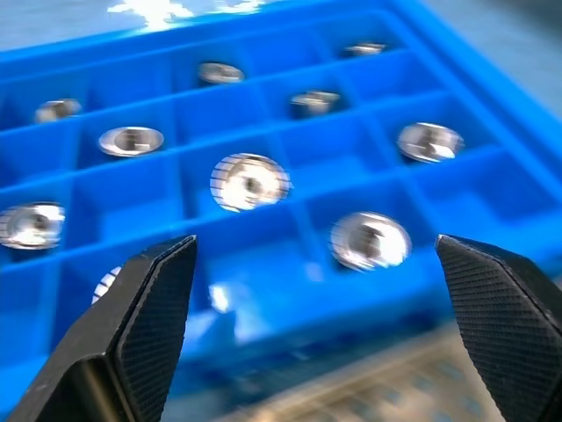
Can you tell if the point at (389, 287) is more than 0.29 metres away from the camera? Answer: nope
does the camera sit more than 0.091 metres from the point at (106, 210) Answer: yep
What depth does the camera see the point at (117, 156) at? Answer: Its depth is about 0.199 metres.
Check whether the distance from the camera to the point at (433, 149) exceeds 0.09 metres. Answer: yep
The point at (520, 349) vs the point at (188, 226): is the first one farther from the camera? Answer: nope
